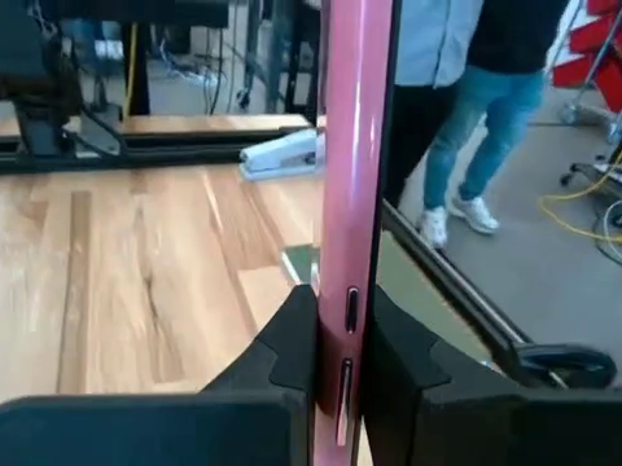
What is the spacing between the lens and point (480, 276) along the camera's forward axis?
1.832 metres

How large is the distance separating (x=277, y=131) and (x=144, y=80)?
100.6 cm

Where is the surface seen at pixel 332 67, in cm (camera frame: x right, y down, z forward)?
(0.4, -2.8, 7.1)

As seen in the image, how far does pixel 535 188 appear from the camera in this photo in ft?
8.679

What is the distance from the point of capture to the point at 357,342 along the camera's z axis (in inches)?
3.27

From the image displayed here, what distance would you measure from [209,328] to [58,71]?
34.0cm

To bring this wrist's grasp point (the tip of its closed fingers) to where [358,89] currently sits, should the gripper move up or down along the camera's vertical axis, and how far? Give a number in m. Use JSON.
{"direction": "up", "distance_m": 0.042}

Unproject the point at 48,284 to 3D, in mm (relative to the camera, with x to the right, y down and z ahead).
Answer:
(-229, 45, 357)

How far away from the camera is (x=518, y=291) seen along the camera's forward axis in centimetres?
178.1

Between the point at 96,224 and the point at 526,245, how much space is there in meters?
2.100

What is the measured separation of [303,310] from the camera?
85mm

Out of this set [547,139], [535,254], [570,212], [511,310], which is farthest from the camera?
[547,139]

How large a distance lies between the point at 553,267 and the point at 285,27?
6.237ft

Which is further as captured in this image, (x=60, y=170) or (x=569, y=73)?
(x=569, y=73)

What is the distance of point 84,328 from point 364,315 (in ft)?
1.040

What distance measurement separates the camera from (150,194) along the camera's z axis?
49.7cm

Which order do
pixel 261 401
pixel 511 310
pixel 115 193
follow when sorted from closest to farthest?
pixel 261 401
pixel 115 193
pixel 511 310

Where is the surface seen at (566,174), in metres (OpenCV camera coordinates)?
(1.713, -0.395, 2.849)

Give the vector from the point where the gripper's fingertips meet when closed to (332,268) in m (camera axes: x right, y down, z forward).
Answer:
(-0.003, -0.011, -0.029)

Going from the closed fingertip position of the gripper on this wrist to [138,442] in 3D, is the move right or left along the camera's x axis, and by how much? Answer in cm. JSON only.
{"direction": "left", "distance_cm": 2.1}

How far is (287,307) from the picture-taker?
0.087 meters

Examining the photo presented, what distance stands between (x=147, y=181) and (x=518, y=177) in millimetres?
2717

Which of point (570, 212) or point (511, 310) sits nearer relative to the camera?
point (511, 310)

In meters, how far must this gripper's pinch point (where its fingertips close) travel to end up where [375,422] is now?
0.036

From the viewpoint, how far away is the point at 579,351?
334 millimetres

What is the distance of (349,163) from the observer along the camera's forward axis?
73 mm

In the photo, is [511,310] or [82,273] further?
[511,310]
